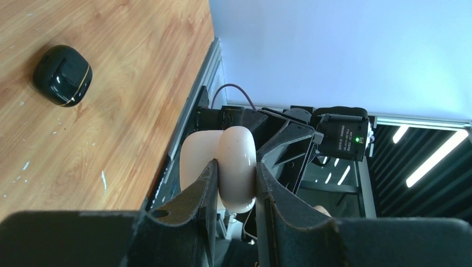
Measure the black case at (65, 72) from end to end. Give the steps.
Actual size ≈ 5.1 cm
Edges: (48, 98), (79, 52)
Apparent size = √((79 - 48)² + (98 - 52)²) = 55 px
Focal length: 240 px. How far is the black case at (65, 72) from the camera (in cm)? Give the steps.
Depth = focal length × actual size / apparent size = 240 × 5.1 / 55 = 22.3 cm
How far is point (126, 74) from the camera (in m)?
0.332
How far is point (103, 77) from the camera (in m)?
0.289
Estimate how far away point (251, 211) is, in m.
0.279
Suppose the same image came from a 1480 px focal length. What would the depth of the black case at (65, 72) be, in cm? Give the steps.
Depth = focal length × actual size / apparent size = 1480 × 5.1 / 55 = 137.2 cm
